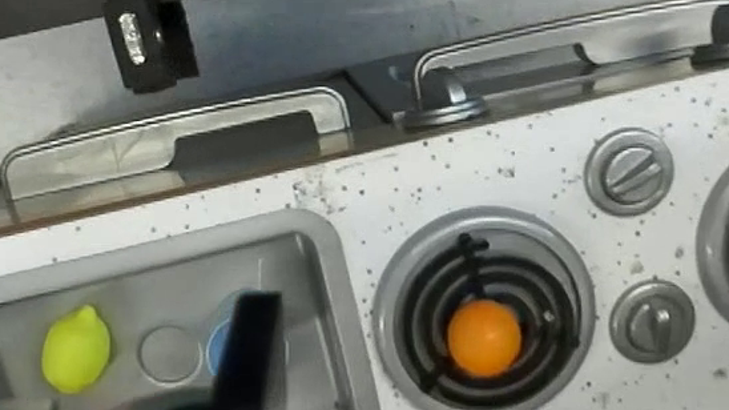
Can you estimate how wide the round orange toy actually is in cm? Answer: 4.4 cm
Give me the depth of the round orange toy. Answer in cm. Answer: 56.8 cm
